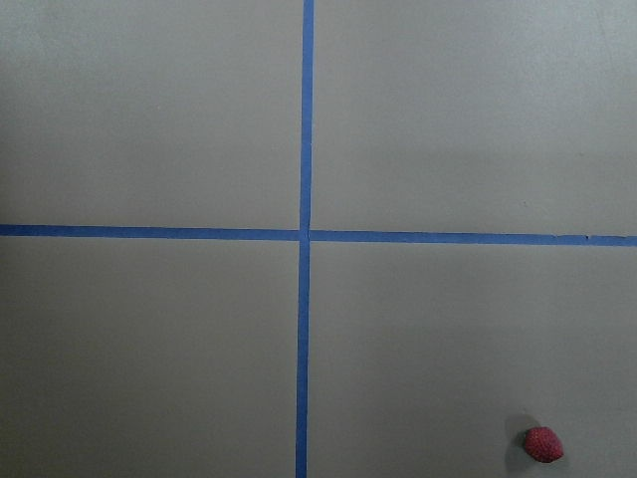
If I'm looking through this camera, how far away is the spot at pixel (296, 229) (centimeters)? No need to be exact. Answer in JSON.
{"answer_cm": 42}
Calculate the distance from the spot at pixel (72, 292) to the spot at pixel (296, 229). Answer in centimeters. No need to be exact. Answer in JSON.
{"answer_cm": 21}
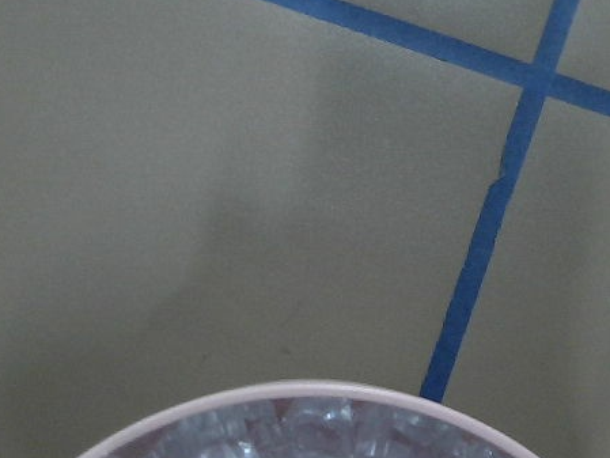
If I'm looking through this camera, how far away is the spot at pixel (175, 450) (centimeters)? No need to be exact. Answer in JSON.
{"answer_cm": 20}
Calculate the distance from the spot at pixel (440, 173) to the spot at pixel (175, 450). Answer in centimeters. No need to be exact. Answer in JSON.
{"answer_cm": 15}
